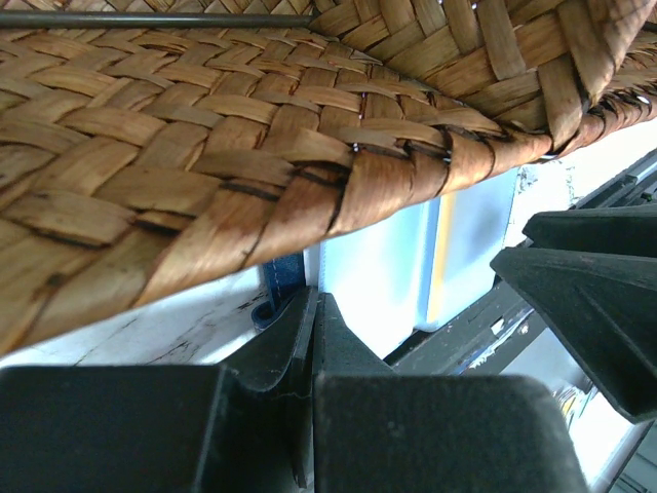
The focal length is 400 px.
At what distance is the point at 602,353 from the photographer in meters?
0.161

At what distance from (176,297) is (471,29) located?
103 millimetres

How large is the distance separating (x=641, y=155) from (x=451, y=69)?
396 mm

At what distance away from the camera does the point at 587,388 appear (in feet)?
2.226

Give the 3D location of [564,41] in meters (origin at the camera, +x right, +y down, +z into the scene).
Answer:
(0.037, -0.034, 0.064)

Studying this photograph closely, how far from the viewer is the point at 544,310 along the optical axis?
17.4cm

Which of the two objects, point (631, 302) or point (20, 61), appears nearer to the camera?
point (20, 61)

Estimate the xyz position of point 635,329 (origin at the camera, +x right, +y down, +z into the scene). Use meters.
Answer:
(0.114, 0.029, 0.149)

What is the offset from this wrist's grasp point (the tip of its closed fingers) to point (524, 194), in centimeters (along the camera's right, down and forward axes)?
(12.5, -5.4, 9.7)

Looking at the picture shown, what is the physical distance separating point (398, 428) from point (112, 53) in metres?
0.078

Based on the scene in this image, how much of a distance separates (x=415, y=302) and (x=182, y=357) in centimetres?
12.4

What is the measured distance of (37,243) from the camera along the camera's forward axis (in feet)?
0.106

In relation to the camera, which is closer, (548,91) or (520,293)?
(548,91)

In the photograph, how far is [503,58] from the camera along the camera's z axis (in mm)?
71

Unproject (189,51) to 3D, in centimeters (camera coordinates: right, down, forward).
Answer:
(-2.8, -4.0, 7.9)

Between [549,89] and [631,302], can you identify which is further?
[631,302]

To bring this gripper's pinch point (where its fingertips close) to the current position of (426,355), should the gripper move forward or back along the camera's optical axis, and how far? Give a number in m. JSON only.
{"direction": "forward", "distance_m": 0.111}

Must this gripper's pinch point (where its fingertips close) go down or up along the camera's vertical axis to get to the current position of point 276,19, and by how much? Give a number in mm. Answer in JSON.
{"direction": "up", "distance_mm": 77}

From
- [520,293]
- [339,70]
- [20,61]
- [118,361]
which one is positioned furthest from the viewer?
[520,293]

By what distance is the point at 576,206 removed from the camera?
0.317m

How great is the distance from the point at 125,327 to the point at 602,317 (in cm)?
17.1

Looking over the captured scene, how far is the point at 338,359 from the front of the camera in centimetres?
8.4

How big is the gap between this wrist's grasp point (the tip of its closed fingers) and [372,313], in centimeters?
4.8

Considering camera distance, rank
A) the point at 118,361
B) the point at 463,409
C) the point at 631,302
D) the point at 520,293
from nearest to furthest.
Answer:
the point at 463,409, the point at 118,361, the point at 631,302, the point at 520,293

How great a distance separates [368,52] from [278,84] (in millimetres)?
34

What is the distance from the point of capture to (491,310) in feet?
0.979

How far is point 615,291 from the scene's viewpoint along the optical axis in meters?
0.148
